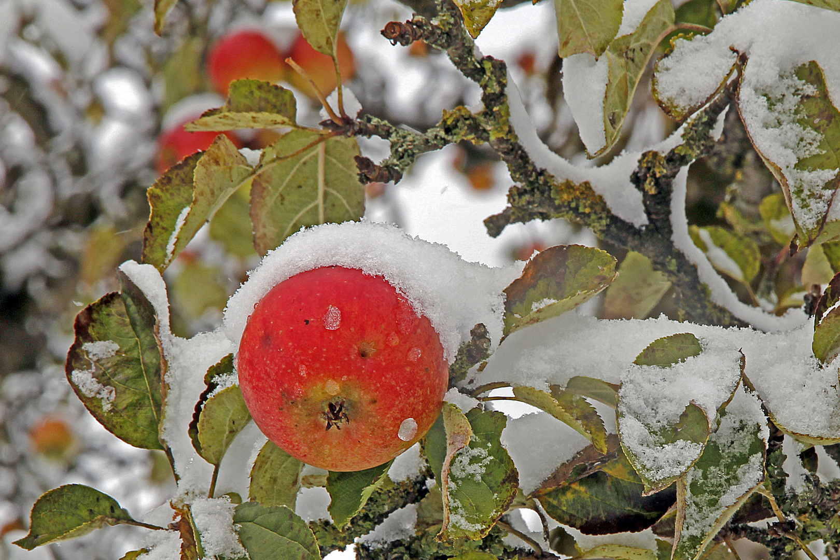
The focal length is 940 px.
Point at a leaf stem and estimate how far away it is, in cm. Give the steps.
Location: (317, 92)
Endpoints: (290, 58), (343, 125)
Size in pixels = √((343 − 290)² + (125 − 58)²) = 85 px
Physical size ≈ 2.9 cm
Depth = focal length × physical size / size in pixels = 940 × 2.9 / 85 = 32.1 cm
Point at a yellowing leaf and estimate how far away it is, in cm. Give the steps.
Location: (304, 186)
Endpoints: (254, 226), (357, 144)
Size in pixels = √((357 − 254)² + (226 − 144)²) = 132 px
Physical size ≈ 4.8 cm
Depth = focal length × physical size / size in pixels = 940 × 4.8 / 132 = 34.2 cm
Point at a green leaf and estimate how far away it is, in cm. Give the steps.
Location: (119, 365)
Endpoints: (117, 271), (131, 444)
Size in pixels = √((131 − 117)² + (444 − 271)²) = 174 px
Physical size ≈ 5.7 cm
Depth = focal length × physical size / size in pixels = 940 × 5.7 / 174 = 30.8 cm
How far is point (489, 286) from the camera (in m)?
0.293
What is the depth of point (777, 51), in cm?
27.4
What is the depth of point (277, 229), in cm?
34.5
